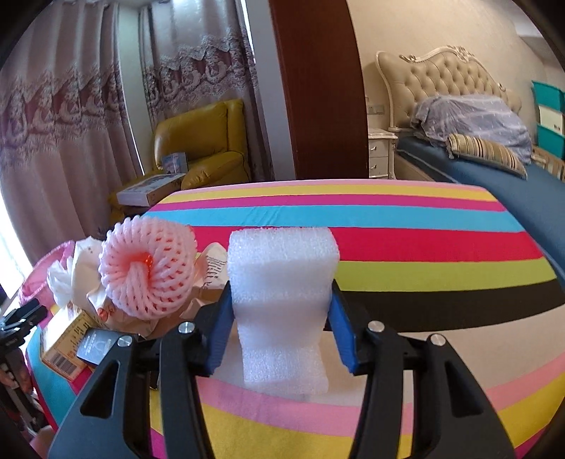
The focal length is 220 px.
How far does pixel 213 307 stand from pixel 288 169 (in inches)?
61.94

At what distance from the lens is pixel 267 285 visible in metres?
0.10

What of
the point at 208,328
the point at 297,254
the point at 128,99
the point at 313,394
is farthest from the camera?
the point at 128,99

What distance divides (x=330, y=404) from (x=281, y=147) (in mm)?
1570

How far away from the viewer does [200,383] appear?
12.8 cm

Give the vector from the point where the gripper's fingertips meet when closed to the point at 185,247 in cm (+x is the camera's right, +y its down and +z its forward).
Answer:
(-6.6, -2.7, 0.6)

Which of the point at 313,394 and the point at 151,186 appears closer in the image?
the point at 313,394

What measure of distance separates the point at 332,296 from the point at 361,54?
194.9 cm

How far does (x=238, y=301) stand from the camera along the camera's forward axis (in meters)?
0.10

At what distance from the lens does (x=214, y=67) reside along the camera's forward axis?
1.33 m

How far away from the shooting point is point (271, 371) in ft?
0.35

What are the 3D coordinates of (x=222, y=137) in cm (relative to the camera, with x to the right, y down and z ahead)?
(-41.7, -66.3, 138.6)

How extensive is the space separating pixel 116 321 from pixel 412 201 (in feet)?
1.31

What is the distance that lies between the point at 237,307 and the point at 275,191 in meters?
0.32

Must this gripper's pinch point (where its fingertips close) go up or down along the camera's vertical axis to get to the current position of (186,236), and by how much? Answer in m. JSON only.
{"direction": "up", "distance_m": 0.034}

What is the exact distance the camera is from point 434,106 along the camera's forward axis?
3.357ft

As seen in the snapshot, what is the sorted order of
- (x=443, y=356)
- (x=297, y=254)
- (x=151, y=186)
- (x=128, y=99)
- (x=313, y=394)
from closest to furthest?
1. (x=443, y=356)
2. (x=297, y=254)
3. (x=313, y=394)
4. (x=151, y=186)
5. (x=128, y=99)

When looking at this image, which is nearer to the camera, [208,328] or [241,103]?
[208,328]

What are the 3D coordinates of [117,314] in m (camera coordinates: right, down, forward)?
(-0.140, 0.069, 0.137)

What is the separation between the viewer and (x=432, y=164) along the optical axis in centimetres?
106.7

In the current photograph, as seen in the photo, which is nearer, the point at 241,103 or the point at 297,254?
the point at 297,254

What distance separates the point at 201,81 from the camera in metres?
1.41

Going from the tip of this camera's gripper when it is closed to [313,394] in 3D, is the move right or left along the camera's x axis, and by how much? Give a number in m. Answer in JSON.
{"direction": "right", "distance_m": 0.020}

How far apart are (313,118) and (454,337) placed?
0.69 m

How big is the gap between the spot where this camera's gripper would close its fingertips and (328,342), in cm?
5.9

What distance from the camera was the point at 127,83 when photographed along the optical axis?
111.1 centimetres

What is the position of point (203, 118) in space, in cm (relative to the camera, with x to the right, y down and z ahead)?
(-57.0, -82.2, 134.4)
